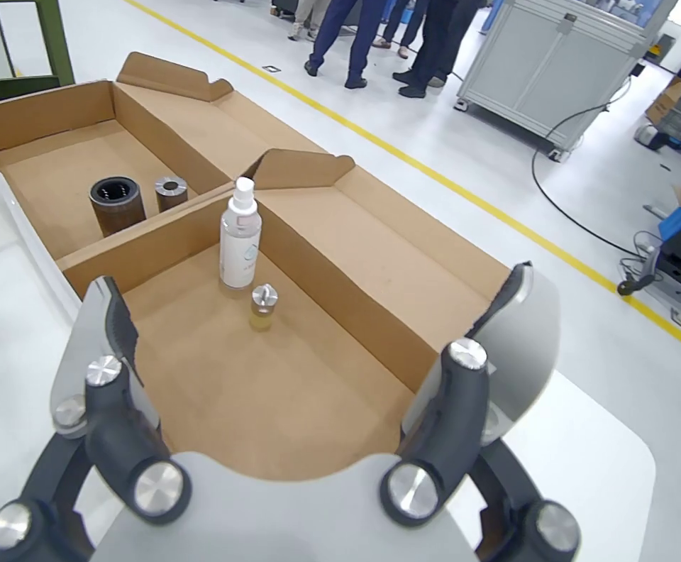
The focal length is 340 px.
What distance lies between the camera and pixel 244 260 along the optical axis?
347 millimetres

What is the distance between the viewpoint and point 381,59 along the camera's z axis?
319.5cm

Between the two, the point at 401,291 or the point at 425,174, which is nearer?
the point at 401,291

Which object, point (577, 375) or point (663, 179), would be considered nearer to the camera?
point (577, 375)

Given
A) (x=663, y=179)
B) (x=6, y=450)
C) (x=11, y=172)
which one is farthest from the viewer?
(x=663, y=179)

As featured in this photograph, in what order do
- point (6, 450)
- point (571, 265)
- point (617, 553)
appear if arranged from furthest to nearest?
point (571, 265) > point (617, 553) > point (6, 450)

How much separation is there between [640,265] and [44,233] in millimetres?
2457

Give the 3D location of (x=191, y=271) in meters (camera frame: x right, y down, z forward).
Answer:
(-0.177, -0.011, 0.382)

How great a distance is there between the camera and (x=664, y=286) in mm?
1843

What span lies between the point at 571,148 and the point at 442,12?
1.36 m

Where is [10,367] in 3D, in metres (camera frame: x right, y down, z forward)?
(-0.302, 0.082, 0.272)

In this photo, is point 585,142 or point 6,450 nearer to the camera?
point 6,450

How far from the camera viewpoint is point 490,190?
78.08 inches

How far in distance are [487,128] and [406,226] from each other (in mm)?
2619

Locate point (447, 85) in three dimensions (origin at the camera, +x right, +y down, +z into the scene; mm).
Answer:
(1020, -1863, 3173)

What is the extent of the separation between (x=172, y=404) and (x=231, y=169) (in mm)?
285

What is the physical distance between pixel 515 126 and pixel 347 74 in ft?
4.87

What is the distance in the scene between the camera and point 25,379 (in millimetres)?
272

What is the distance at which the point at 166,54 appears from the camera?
2.00 metres

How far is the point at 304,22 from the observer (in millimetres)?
2822

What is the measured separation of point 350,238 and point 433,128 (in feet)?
7.55

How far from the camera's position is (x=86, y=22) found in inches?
80.36

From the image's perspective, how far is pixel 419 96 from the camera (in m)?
2.73
